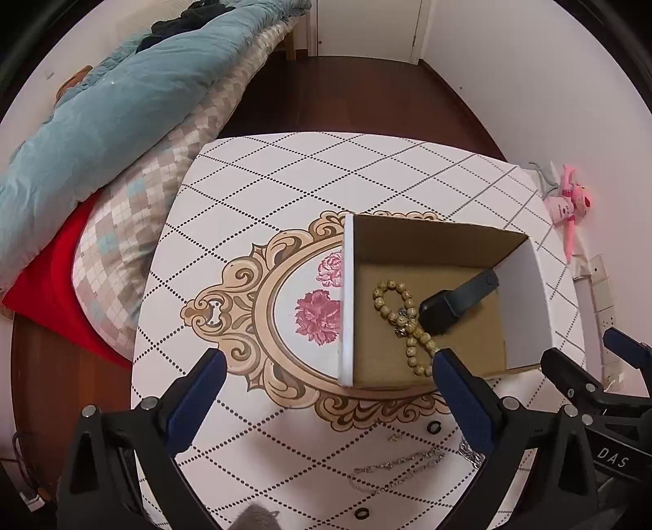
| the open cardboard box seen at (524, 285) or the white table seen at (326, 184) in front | The open cardboard box |
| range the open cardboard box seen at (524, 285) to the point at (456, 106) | 159.2 centimeters |
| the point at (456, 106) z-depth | 115.9 centimeters |
